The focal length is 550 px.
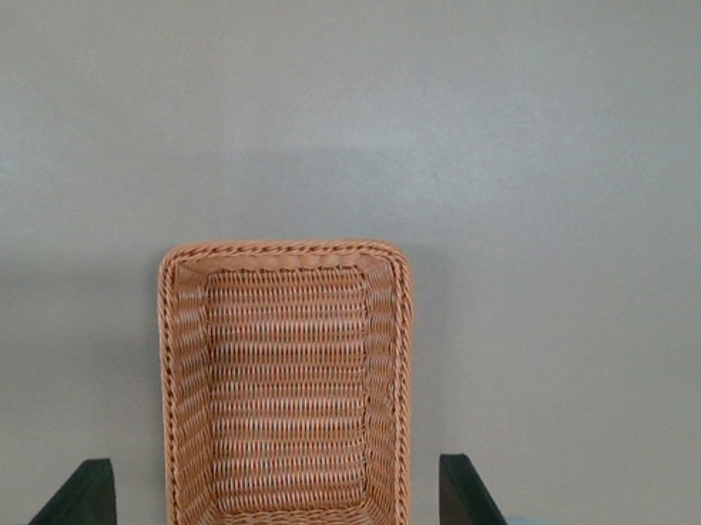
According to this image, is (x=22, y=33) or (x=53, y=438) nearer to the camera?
(x=22, y=33)

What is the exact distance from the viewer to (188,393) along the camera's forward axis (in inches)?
21.78

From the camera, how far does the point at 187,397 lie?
0.551 metres

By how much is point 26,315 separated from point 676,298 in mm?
698

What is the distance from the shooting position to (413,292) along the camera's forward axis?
593mm

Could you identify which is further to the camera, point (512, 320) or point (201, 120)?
point (512, 320)

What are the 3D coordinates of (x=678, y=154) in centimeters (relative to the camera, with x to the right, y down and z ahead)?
(34.2, -11.3, 59.6)

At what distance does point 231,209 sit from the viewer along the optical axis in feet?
1.878

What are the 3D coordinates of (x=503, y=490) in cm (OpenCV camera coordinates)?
(17.0, 25.4, 62.1)

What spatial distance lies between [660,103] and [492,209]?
0.204m

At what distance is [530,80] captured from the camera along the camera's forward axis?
1.899 ft

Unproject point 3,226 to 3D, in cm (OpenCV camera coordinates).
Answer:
(-36.7, -3.8, 55.7)

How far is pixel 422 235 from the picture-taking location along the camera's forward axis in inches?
23.15

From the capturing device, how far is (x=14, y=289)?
1.848 feet

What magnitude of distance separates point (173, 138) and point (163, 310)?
18.0 centimetres

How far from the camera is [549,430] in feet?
2.028

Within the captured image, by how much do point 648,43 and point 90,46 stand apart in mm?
572

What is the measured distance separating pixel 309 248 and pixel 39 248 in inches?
11.53

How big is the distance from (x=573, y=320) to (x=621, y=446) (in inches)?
6.06

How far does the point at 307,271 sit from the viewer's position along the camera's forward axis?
57.7 centimetres
